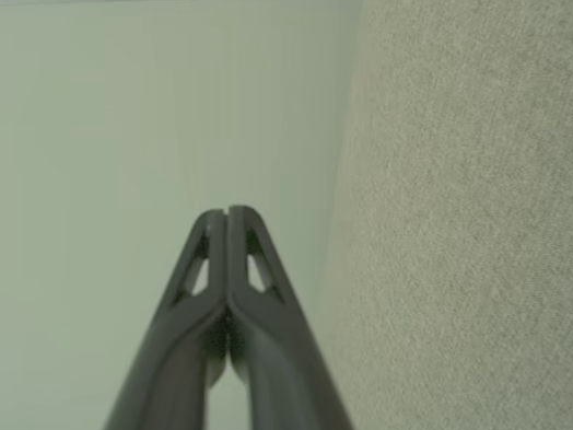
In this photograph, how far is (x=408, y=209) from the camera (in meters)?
0.31

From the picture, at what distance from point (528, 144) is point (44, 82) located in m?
0.65

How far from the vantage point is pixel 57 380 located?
3.344 feet

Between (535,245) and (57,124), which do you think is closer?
(535,245)

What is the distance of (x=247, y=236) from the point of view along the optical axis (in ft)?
0.32

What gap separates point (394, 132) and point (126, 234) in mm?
618

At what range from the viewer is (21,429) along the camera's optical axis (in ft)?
3.57

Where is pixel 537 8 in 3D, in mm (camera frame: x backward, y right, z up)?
(-196, 87, 72)

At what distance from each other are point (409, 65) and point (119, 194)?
1.973ft

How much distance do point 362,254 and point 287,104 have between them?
1.389 ft

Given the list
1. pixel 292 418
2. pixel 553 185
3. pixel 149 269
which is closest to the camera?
pixel 292 418

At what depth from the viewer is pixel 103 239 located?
84.7cm

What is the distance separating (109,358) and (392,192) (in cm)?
83.3

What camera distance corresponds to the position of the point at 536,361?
213mm

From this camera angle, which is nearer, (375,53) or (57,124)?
(375,53)

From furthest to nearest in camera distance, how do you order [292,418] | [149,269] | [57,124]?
[149,269] → [57,124] → [292,418]

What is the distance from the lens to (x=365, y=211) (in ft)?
1.28

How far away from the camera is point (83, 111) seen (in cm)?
71.8

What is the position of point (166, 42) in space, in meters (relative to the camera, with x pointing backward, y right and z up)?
(-0.691, -0.159, 0.230)

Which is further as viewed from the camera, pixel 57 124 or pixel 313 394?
pixel 57 124

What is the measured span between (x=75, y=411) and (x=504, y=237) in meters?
1.08

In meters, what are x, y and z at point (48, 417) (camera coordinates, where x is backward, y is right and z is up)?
(-1.077, -0.489, -0.419)

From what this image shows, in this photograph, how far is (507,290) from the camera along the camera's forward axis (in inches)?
8.87
